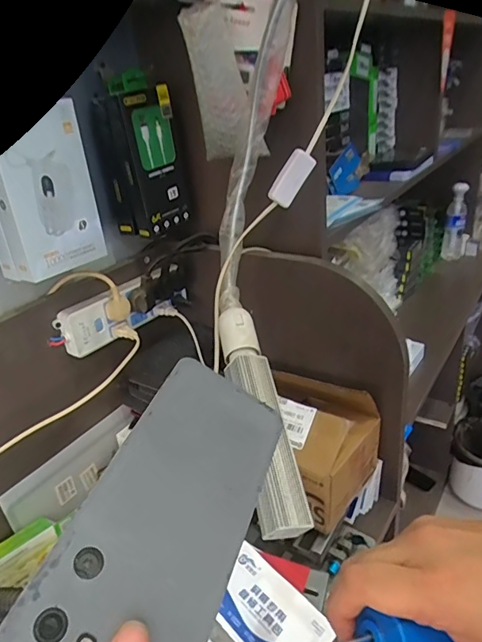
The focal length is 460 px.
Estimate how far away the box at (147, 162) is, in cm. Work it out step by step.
Opposite edges: (125, 69), (159, 236)
True span ~ 24.8 cm
Span in the image = sqrt((159 - 125)**2 + (236 - 69)**2) = 170 px
Depth = focal length * true span / span in the image = 460 * 24.8 / 170 = 67.1 cm
